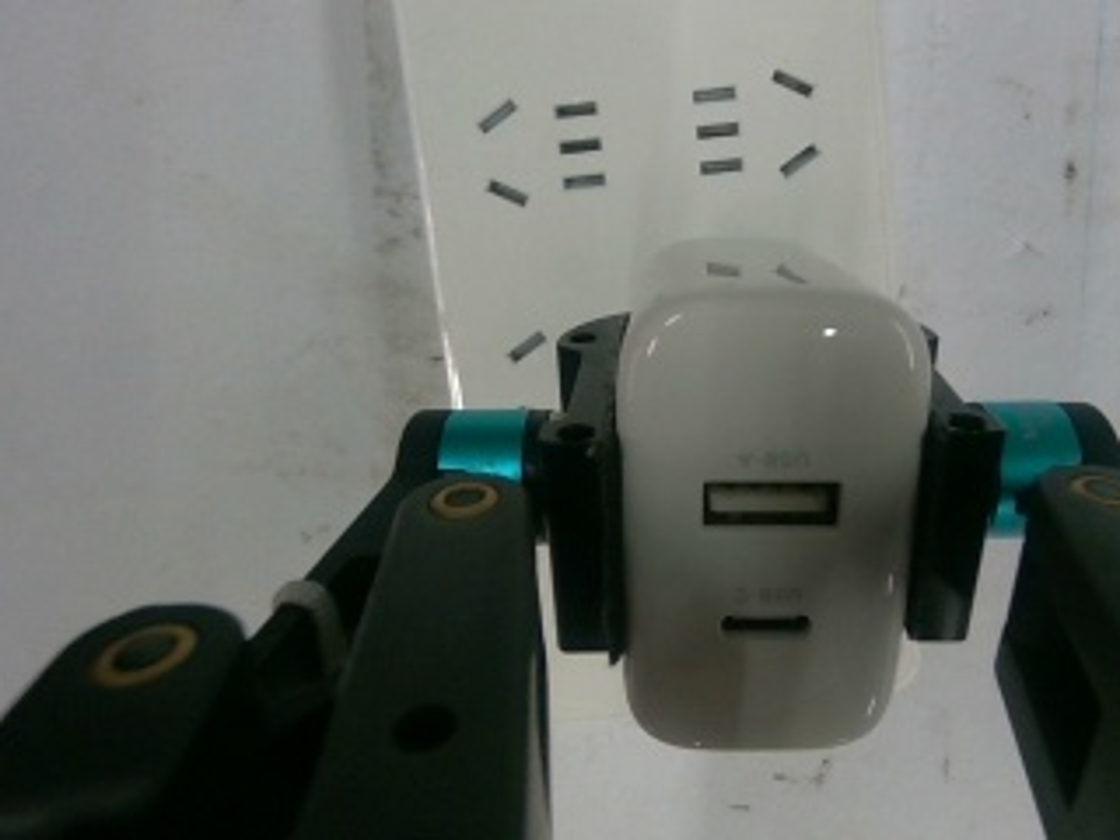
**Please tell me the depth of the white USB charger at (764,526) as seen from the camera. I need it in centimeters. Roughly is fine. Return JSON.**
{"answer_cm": 9}

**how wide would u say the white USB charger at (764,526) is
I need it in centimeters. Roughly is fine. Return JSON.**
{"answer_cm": 3}

